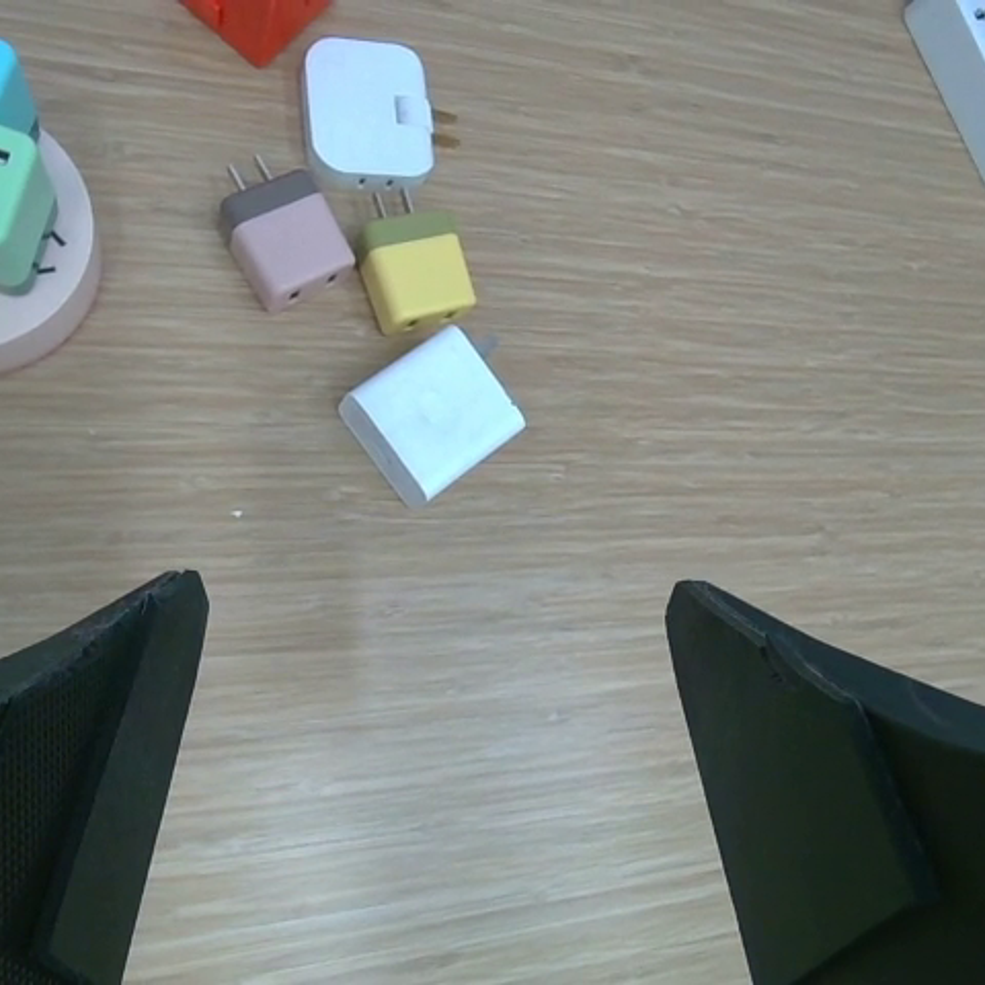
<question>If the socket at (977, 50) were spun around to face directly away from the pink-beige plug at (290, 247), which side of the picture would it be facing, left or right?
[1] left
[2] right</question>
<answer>[2] right</answer>
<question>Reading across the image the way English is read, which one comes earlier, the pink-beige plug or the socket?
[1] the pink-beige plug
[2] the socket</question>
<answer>[1] the pink-beige plug</answer>
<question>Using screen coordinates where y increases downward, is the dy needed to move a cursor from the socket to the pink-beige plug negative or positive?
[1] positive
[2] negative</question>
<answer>[1] positive</answer>
